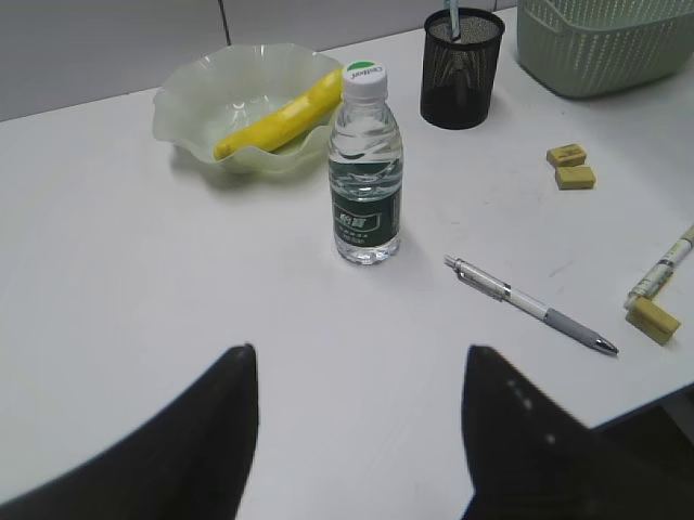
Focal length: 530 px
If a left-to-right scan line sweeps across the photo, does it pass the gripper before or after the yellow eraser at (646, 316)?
before

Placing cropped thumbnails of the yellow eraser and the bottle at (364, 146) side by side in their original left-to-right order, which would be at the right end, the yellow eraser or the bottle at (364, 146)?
the yellow eraser

